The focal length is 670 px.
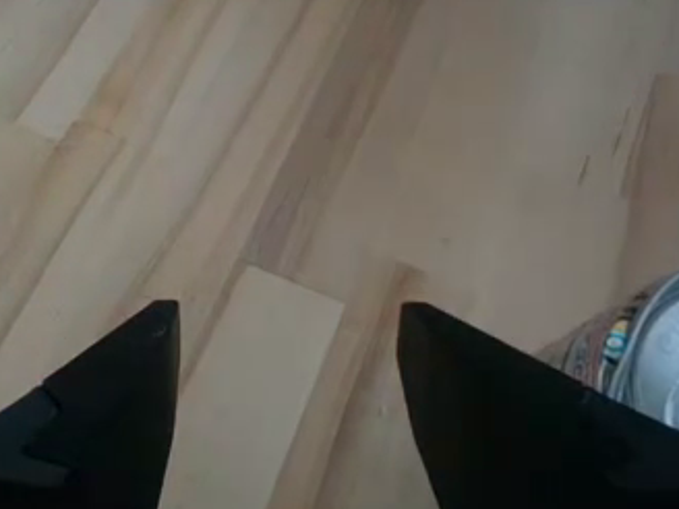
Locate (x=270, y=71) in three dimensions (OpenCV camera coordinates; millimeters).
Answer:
(-32, -84, 302)

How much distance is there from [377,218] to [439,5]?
0.121 metres

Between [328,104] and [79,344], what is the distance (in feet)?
0.486

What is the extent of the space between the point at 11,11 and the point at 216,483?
235mm

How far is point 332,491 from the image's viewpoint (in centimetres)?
23.8

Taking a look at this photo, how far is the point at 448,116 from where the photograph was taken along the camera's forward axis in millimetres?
305

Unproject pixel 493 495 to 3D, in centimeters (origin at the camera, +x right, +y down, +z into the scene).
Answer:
(1.7, 2.8, 8.2)

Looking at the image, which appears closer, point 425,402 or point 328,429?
point 425,402

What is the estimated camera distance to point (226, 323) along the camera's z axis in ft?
0.835

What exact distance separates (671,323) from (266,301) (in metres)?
0.158

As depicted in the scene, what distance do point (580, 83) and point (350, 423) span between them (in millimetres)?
189

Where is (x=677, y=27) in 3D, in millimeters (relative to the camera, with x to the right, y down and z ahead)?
(160, -109, 343)

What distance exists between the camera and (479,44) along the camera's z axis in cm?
32.3

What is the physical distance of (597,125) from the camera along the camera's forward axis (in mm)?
315

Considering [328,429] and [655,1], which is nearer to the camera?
[328,429]

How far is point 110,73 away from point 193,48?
0.132 ft

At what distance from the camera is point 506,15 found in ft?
1.092

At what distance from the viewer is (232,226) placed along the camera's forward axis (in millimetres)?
270

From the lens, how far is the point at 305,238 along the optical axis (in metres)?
0.273

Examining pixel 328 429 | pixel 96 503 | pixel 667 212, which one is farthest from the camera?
pixel 667 212

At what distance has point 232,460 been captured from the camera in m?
0.236

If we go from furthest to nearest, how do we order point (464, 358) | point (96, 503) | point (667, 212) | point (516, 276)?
point (667, 212) > point (516, 276) > point (464, 358) > point (96, 503)

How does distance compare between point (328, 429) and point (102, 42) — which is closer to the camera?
point (328, 429)
